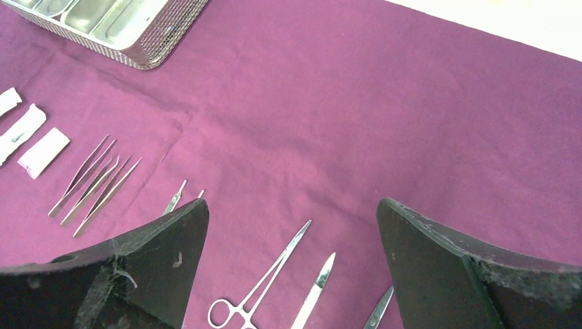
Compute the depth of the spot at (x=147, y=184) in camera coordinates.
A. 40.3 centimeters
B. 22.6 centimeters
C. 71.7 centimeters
A
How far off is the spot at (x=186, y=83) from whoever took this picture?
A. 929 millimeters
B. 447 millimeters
B
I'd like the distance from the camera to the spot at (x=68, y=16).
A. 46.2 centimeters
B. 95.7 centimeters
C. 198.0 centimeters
A
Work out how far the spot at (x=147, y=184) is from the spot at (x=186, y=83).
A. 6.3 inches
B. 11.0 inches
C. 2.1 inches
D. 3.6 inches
A
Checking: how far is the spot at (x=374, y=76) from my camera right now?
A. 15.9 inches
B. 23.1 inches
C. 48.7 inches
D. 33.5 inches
A
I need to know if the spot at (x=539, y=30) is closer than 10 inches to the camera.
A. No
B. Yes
A
